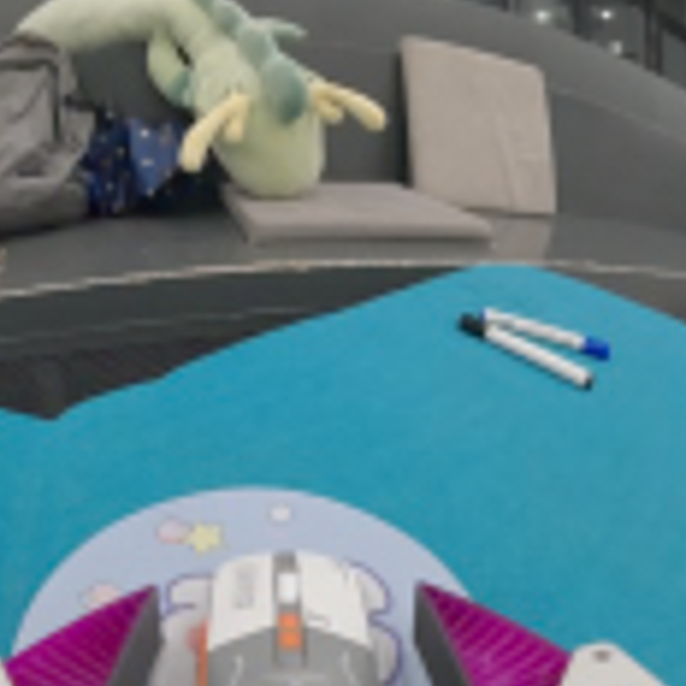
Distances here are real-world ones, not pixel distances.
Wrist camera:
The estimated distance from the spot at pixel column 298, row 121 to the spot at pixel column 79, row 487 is 0.801 meters.
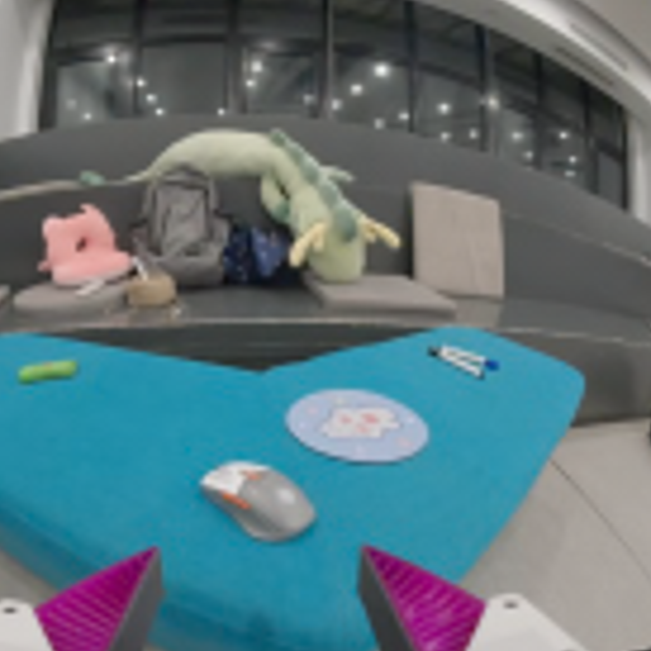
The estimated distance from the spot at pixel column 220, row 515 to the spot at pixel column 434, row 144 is 2.374 meters.
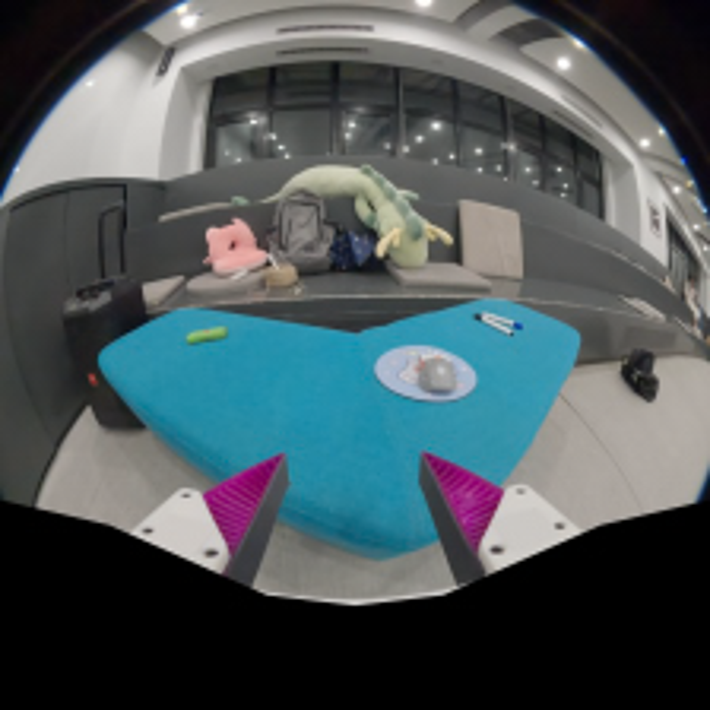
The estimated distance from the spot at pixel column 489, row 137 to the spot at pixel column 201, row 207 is 3.332 meters.
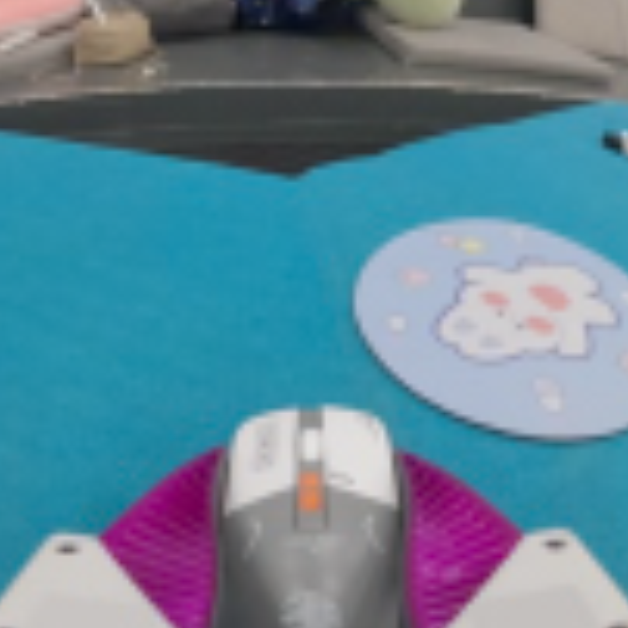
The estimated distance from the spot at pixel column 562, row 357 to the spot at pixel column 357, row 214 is 0.194 meters.
